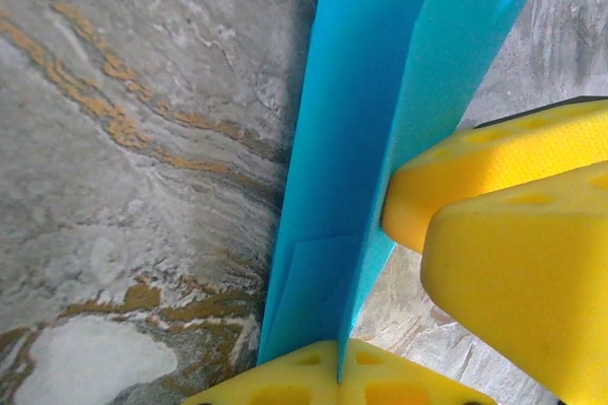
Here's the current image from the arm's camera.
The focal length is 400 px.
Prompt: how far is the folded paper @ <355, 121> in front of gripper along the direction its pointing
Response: around 1.3 centimetres

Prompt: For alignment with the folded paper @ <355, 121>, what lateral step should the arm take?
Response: 0.4 centimetres to the right

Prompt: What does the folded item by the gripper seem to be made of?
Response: It looks like it's made of paper or thin card.

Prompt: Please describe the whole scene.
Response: A folded blue sheet stands out against a grey, stone-like surface with brown veins and a pale patch. Yellow gripper parts come in from the right and the bottom edge, close to the sheet.

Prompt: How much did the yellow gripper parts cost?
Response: I can't tell their price from a photo.

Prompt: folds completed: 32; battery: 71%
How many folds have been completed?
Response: 32 folds have been completed.

